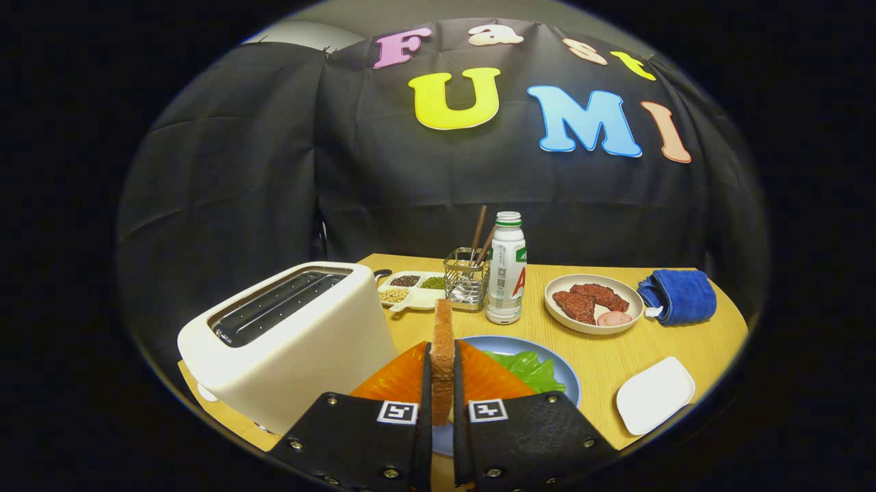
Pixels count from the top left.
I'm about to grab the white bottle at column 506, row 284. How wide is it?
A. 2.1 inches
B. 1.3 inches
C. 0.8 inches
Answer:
A. 2.1 inches
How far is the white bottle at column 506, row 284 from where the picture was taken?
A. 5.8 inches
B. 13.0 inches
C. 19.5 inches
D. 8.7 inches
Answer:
B. 13.0 inches
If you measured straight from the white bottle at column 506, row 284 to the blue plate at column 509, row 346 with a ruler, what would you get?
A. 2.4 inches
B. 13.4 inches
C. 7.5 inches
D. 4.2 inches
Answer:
D. 4.2 inches
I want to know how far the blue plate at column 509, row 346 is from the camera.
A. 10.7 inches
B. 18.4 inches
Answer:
A. 10.7 inches
